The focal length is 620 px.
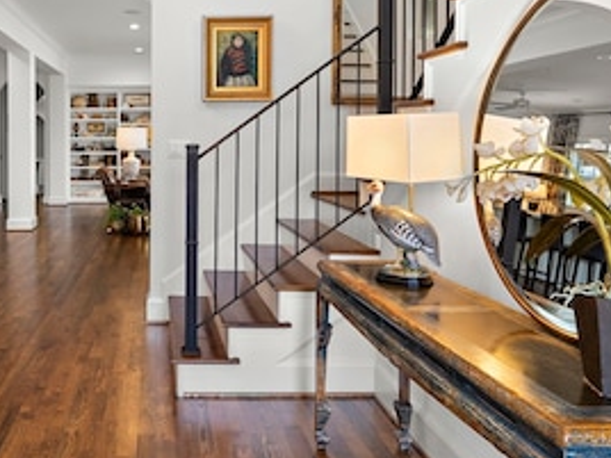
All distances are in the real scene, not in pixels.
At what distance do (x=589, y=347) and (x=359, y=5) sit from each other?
3.36 m

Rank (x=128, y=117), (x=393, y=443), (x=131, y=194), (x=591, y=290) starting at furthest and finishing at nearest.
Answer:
1. (x=128, y=117)
2. (x=131, y=194)
3. (x=393, y=443)
4. (x=591, y=290)

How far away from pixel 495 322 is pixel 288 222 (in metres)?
2.42

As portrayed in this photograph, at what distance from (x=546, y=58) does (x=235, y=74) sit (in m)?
2.53

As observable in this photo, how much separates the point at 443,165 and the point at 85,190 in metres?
10.4

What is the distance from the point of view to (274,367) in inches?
127

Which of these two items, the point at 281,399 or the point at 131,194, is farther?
the point at 131,194

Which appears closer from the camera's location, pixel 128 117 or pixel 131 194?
pixel 131 194

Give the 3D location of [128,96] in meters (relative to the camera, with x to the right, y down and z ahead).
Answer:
(-3.39, -2.53, 11.27)

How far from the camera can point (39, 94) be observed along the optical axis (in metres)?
10.7

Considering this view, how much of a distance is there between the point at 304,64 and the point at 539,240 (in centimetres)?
278

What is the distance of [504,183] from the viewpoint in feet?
5.39

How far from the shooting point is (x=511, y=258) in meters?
2.01

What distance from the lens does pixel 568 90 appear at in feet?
5.88

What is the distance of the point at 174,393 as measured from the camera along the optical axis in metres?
3.14

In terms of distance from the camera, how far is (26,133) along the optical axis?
25.9ft

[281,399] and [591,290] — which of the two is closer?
[591,290]

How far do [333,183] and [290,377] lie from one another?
160 centimetres

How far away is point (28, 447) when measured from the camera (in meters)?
2.46

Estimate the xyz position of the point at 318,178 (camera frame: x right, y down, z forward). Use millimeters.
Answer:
(50, -358, 4317)

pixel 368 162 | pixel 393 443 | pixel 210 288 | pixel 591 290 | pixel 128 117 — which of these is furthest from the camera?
pixel 128 117

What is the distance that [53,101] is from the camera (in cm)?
1026

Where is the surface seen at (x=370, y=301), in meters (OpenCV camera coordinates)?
(0.19, 0.22, 2.20)
